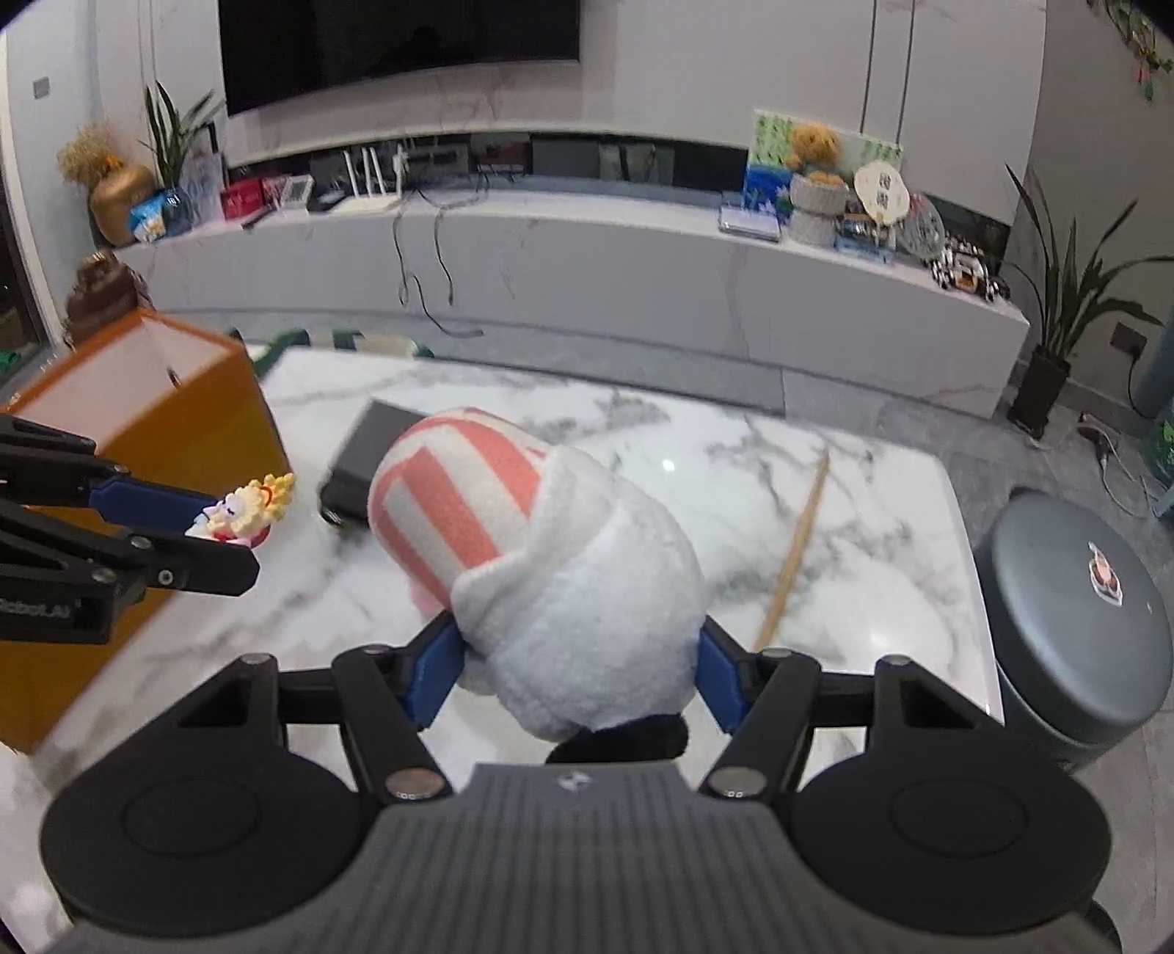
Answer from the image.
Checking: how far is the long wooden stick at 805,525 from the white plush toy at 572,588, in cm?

27cm

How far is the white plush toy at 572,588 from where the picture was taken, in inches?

5in

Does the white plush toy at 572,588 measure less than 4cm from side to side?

no

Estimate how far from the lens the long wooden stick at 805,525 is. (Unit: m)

0.34m

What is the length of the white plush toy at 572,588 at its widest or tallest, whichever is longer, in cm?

9cm

